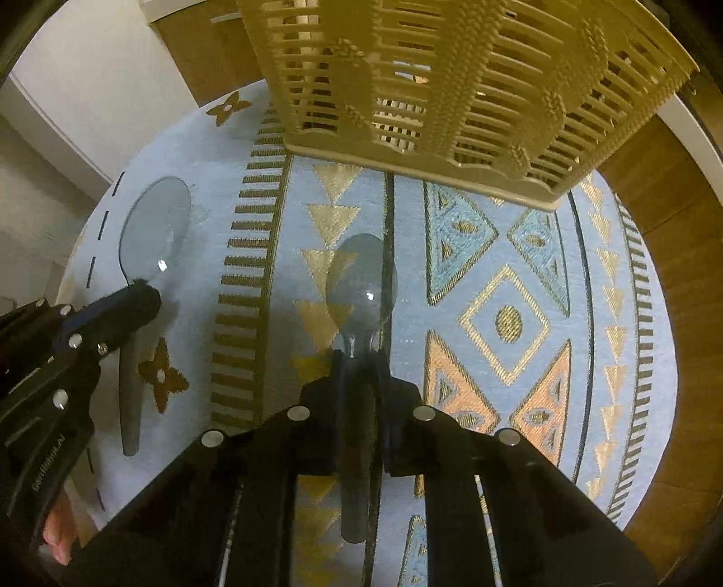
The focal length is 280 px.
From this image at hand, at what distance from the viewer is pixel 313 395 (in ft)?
0.295

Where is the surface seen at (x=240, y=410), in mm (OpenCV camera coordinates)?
(-61, 60, 125)

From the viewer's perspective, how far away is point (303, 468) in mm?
65

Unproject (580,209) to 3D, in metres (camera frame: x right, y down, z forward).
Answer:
(0.157, -0.060, 0.145)

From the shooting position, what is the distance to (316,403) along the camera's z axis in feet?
0.282

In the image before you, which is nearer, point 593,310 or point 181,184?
point 593,310

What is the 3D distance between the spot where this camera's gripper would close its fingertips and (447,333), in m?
0.045

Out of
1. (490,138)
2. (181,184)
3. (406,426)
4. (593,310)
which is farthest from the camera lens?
(181,184)

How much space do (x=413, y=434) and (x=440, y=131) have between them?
0.129 m

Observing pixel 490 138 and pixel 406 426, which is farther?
pixel 490 138

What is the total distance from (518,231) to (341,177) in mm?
109

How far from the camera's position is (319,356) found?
5.14 inches

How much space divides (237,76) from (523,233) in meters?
0.594

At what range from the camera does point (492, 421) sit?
12.0 cm

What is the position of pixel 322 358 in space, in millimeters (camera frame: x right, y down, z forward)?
(-18, 31, 130)

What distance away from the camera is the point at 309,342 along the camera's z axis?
0.433 ft

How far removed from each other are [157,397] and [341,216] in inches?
6.08

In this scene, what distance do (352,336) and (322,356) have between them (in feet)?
0.068

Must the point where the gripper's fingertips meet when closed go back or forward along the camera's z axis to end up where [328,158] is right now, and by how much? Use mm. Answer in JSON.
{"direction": "forward", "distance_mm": 24}

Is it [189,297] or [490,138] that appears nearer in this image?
[490,138]

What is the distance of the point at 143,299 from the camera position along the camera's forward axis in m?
0.087

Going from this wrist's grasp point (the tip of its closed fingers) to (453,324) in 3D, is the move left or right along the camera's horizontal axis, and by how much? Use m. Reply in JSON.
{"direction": "right", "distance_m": 0.045}

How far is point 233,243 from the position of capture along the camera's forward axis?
0.145m

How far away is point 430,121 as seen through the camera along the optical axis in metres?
0.109

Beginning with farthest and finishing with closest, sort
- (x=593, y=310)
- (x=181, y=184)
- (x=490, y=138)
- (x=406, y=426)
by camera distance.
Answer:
(x=181, y=184), (x=593, y=310), (x=490, y=138), (x=406, y=426)

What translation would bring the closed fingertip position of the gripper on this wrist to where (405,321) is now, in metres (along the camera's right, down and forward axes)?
(0.021, -0.024, 0.003)
